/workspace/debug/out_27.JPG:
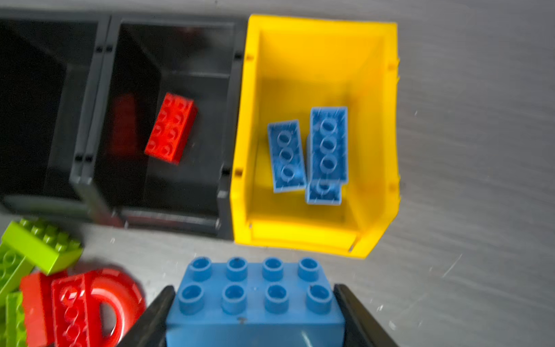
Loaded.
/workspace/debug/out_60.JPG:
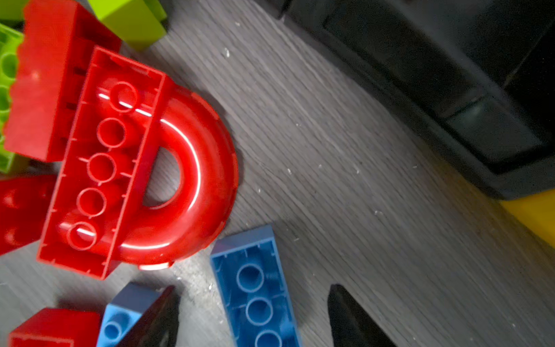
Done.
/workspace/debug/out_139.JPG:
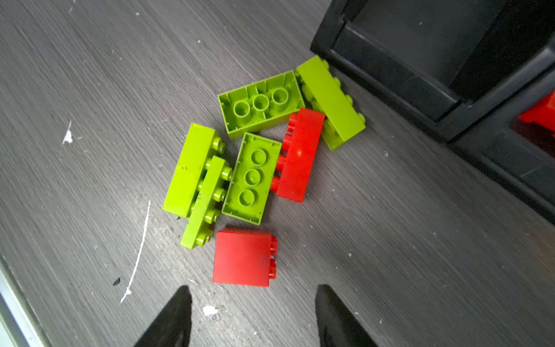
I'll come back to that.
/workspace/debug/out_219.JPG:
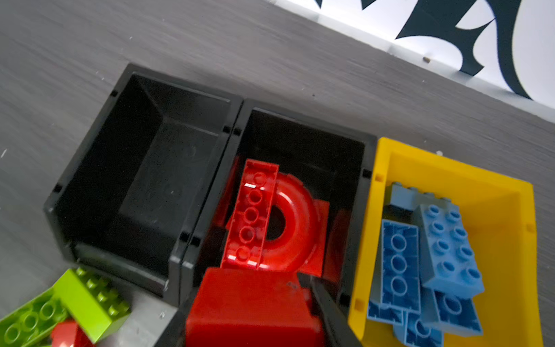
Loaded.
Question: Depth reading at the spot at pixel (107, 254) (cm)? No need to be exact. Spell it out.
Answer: Nineteen centimetres

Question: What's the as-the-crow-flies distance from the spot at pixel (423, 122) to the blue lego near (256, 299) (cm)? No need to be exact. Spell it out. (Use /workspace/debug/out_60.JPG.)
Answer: Ten centimetres

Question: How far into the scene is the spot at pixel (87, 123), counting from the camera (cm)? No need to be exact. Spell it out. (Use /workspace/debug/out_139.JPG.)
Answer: Nineteen centimetres

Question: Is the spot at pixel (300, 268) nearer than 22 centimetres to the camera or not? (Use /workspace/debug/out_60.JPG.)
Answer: Yep

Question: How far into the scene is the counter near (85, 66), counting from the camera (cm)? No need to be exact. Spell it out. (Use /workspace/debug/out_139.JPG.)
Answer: Twenty centimetres

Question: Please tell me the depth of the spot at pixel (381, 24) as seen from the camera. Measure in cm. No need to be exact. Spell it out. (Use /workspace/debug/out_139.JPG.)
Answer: Twenty-one centimetres

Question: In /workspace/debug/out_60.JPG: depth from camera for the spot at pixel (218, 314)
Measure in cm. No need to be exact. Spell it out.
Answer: Thirteen centimetres

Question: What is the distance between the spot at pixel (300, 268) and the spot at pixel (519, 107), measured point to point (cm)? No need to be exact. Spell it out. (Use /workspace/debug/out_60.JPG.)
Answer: Eleven centimetres

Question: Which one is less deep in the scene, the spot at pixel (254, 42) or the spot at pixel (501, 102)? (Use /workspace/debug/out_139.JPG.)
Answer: The spot at pixel (501, 102)

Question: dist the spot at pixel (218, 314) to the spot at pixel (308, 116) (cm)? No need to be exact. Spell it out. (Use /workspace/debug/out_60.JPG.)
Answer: Twelve centimetres

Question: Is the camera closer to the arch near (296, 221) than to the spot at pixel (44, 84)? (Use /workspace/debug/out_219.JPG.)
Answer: Yep

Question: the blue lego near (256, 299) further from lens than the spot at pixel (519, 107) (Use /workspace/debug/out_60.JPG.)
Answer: Yep

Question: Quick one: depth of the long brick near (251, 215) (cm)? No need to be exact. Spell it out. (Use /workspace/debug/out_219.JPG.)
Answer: Twenty centimetres

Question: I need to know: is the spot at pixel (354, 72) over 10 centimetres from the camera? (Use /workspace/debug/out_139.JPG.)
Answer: Yep

